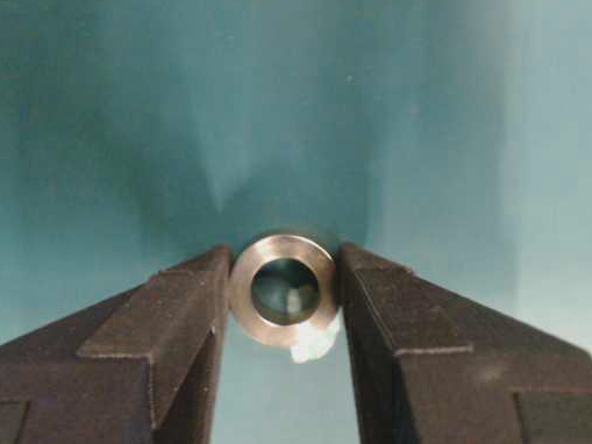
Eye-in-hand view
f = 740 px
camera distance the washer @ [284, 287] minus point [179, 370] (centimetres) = 5
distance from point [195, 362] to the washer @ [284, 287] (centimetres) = 4
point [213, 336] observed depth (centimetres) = 15
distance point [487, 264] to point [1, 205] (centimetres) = 11
